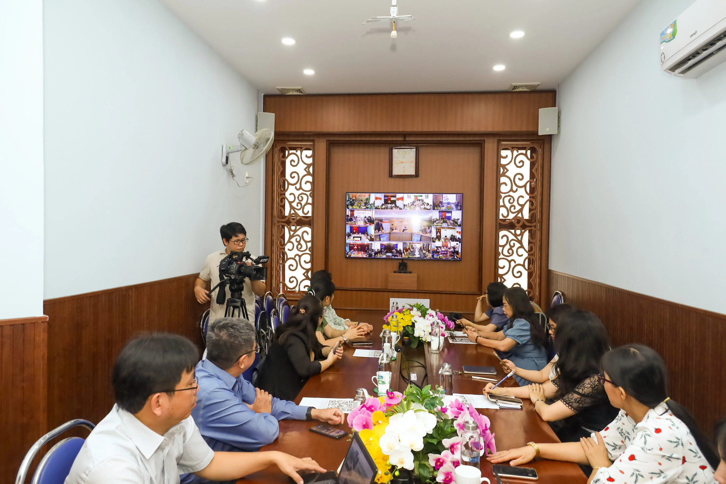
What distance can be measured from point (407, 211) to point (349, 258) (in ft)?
3.35

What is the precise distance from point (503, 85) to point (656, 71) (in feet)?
7.62

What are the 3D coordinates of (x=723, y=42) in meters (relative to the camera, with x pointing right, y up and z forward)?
(1.89, 1.04, 2.27)

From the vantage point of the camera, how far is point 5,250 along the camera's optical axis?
6.67 ft

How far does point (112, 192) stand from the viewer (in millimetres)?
3016

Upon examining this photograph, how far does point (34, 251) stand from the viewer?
2146mm

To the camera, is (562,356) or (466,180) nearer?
(562,356)

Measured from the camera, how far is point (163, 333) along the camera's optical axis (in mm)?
1307

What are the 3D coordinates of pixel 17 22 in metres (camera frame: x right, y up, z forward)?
(-1.62, 1.03, 2.02)

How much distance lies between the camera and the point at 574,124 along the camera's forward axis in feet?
15.7

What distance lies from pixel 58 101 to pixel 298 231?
11.9 feet

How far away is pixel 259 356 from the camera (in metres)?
3.85

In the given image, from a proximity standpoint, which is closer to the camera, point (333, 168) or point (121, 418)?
point (121, 418)

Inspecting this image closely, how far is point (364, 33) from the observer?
4016 mm

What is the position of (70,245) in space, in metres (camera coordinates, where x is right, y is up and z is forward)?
(-1.80, -0.02, 2.67)

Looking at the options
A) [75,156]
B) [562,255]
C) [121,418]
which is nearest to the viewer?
[121,418]

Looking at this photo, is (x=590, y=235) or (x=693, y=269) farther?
(x=590, y=235)

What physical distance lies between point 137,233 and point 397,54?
302cm

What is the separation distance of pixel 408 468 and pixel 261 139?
3870mm

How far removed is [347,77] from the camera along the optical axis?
513 cm

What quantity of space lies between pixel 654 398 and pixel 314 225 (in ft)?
15.6

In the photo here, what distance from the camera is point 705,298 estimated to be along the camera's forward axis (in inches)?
102

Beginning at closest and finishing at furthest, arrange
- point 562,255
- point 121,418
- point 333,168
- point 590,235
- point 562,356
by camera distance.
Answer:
1. point 121,418
2. point 562,356
3. point 590,235
4. point 562,255
5. point 333,168
